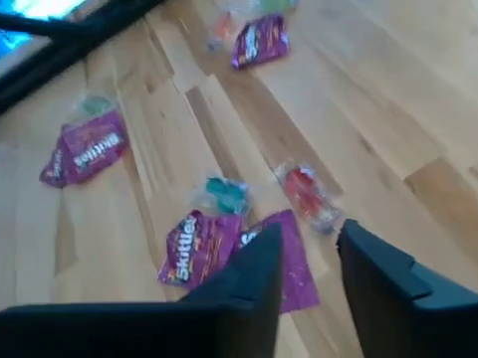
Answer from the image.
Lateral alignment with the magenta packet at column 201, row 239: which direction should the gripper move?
Left
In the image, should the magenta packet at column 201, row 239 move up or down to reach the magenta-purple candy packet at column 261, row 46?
Up
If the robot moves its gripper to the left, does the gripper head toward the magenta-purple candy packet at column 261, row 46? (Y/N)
Y
